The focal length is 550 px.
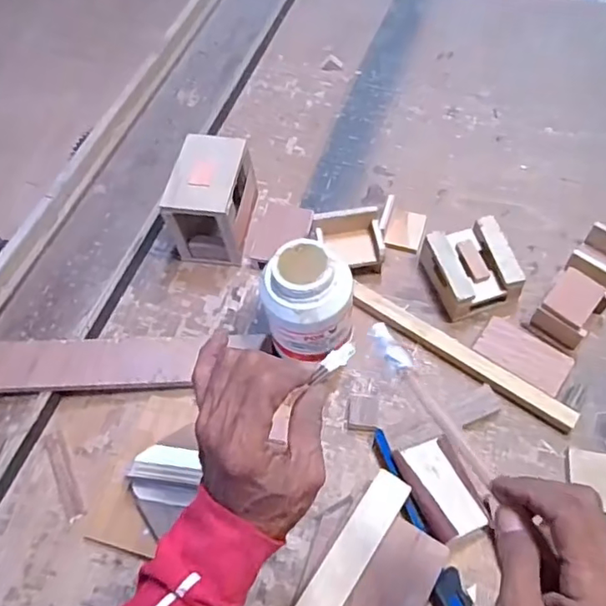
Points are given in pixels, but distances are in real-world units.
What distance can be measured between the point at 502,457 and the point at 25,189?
739 mm

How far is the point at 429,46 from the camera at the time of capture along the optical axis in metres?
0.923

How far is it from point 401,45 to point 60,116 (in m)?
0.572

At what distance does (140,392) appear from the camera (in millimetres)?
646

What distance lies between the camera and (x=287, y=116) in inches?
34.55

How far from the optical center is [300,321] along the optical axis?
21.62 inches

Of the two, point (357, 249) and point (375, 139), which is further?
point (375, 139)

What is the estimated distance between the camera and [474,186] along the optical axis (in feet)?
2.551

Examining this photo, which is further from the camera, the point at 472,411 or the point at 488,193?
the point at 488,193

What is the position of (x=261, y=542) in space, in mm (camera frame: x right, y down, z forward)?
(-23, 144, 338)

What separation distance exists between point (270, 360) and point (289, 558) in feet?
1.007

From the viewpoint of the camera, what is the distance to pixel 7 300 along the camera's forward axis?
2.377ft

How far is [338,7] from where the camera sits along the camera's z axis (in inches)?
38.91

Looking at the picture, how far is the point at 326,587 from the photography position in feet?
1.664

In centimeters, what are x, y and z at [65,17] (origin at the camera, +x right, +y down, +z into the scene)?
(-43.8, -53.2, 104.8)

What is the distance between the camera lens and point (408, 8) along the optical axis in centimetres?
98.1

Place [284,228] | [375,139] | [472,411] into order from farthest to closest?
[375,139] → [284,228] → [472,411]

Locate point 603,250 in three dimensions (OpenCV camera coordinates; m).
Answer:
(0.387, -0.067, 0.681)

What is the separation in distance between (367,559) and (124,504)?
0.257 metres

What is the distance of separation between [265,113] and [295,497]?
69.2 cm

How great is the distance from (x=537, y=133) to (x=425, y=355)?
41.6cm

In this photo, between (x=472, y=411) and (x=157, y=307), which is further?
(x=157, y=307)

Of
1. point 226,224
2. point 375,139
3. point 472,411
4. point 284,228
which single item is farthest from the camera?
point 375,139
